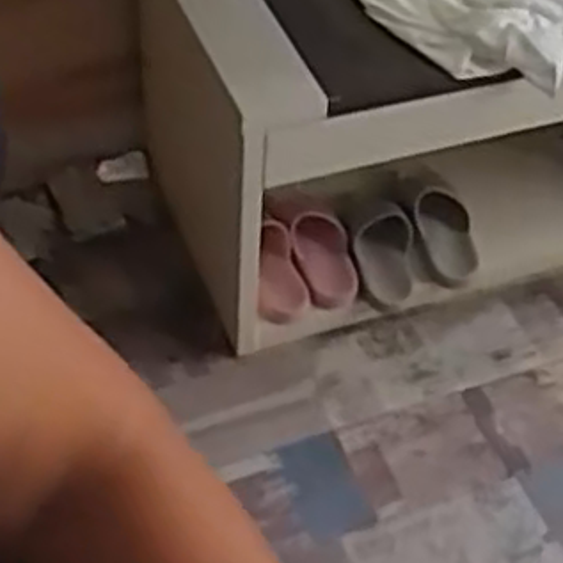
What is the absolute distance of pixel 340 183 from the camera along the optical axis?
1887mm

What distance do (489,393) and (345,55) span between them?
554mm

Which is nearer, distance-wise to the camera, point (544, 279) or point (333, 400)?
point (333, 400)

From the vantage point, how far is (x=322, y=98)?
1411mm

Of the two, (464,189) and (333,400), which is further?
(464,189)

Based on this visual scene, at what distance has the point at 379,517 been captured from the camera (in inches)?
60.79

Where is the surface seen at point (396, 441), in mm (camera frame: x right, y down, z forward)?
(164, 227, 1621)

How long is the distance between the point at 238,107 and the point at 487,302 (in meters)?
0.590

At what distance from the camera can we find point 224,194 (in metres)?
1.527

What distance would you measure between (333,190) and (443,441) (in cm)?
48.6

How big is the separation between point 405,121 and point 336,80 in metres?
0.103

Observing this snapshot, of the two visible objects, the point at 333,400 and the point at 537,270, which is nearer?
the point at 333,400

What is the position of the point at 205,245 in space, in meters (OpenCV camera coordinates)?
(-0.107, -0.050, 1.603)

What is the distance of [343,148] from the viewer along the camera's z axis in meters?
1.448

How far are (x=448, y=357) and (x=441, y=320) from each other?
6.3cm

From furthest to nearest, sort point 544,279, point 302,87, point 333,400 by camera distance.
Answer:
point 544,279 → point 333,400 → point 302,87

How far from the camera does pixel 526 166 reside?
1.923 metres

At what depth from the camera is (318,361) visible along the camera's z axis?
5.500 feet

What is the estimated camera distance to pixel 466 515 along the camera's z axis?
1561 millimetres

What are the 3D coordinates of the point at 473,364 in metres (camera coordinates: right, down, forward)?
(0.289, 0.126, 1.714)

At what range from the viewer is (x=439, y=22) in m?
1.493

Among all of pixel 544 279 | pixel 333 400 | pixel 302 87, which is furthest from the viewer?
pixel 544 279

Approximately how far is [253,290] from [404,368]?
0.883 ft
